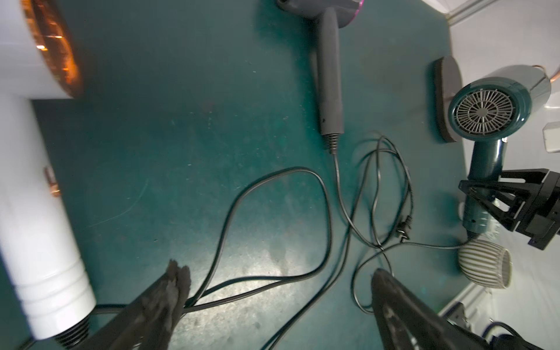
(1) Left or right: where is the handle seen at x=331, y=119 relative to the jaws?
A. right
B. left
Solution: A. right
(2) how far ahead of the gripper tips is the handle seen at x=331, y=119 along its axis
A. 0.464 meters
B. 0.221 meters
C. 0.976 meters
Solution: B. 0.221 meters
